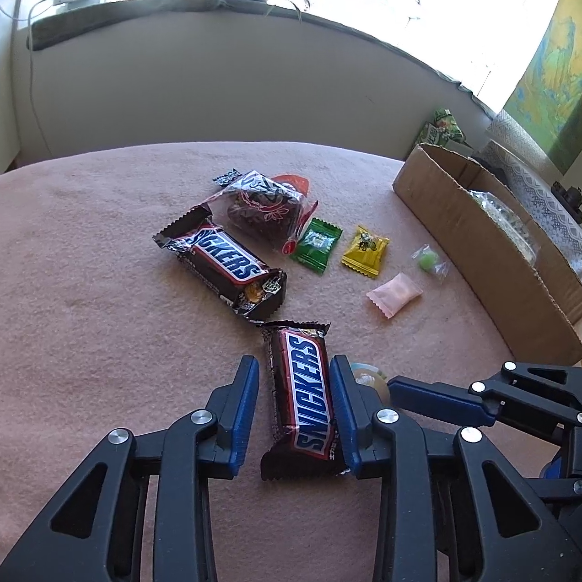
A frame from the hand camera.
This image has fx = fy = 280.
If you covered the half of the photo that does show the pink packet near (394,295), which half would stay visible, right or left? Answer in JSON.
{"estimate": "left"}
Suppose the pink packet near (394,295) gets nudged to the left in the picture; would it end up more centred? Answer in JSON.
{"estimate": "yes"}
Is the cardboard box near (483,253) most distant from the left or right edge of the photo? Answer in JSON.
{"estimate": "left"}
